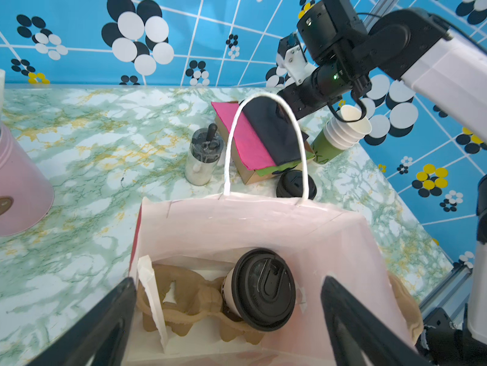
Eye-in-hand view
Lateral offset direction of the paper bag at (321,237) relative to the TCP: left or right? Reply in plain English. right
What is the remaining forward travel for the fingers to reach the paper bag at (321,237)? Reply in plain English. 12.0cm forward.
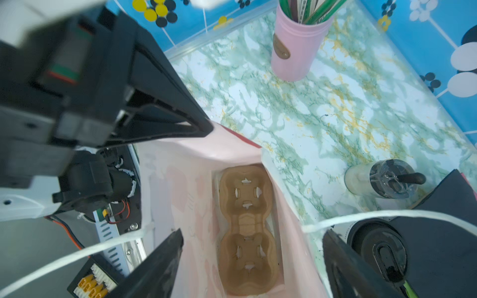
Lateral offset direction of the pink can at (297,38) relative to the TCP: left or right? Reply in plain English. right
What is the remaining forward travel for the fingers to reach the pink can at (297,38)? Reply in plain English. 29.3cm forward.
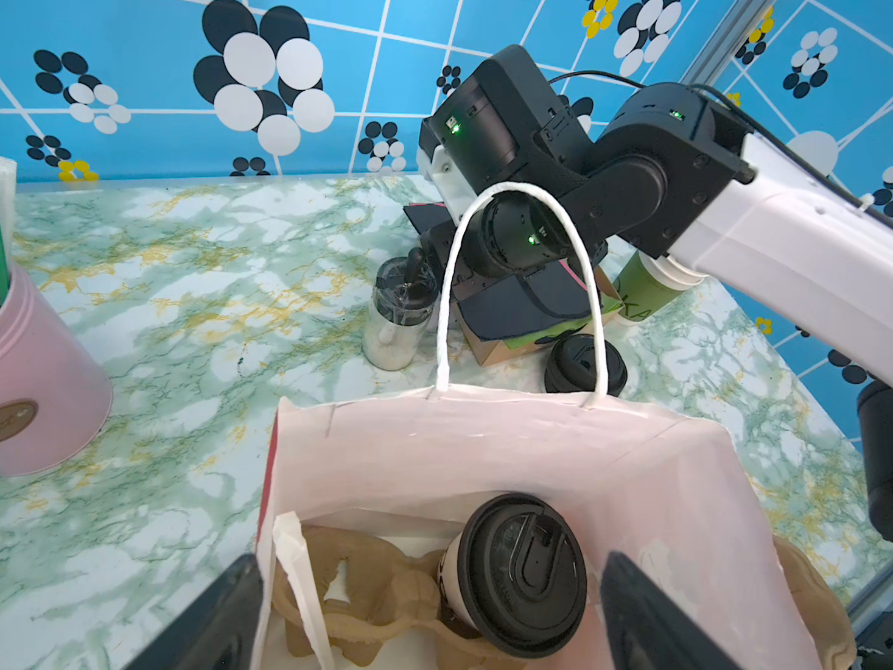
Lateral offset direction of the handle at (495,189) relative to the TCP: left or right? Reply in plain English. right
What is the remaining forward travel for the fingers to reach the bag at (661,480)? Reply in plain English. 10.7cm forward.
